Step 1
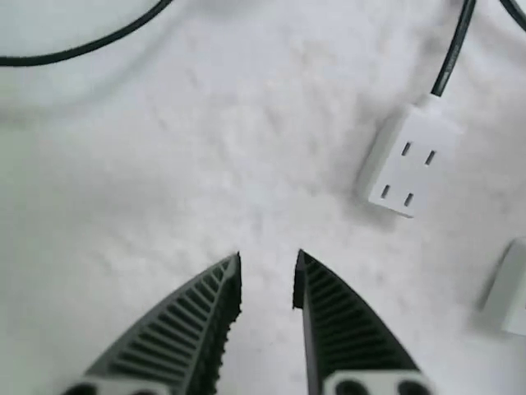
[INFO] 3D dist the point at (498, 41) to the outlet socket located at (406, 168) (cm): 6.9
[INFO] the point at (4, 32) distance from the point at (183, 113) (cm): 9.4
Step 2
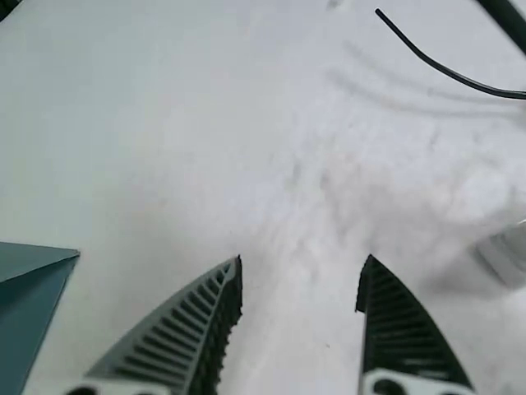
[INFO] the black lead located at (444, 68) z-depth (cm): 26.3
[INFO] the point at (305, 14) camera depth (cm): 33.4
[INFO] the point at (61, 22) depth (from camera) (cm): 39.3
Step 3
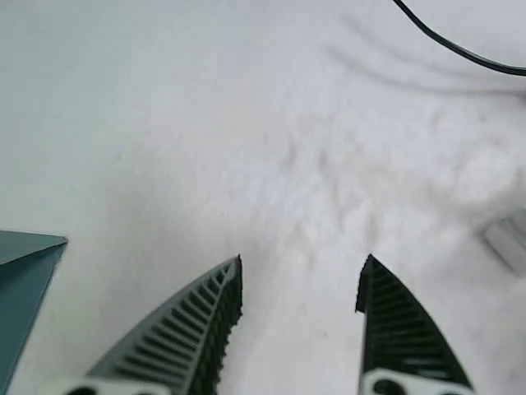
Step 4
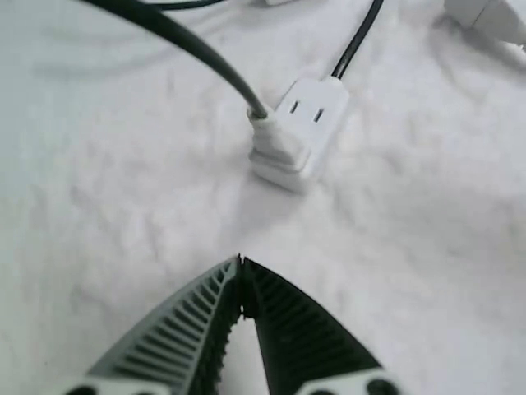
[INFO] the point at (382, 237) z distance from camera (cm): 15.6
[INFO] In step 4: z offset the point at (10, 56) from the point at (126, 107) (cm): 3.8
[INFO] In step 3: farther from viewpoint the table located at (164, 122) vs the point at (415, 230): table located at (164, 122)
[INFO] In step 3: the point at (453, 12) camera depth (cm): 27.4
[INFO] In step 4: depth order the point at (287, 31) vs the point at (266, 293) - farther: point at (287, 31)
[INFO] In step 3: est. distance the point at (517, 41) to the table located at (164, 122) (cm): 25.1
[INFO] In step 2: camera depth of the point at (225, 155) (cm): 26.8
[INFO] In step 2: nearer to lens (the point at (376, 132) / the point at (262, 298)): point at (262, 298)
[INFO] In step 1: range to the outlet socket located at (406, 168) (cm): 18.4
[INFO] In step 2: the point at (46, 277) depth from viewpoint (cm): 23.9
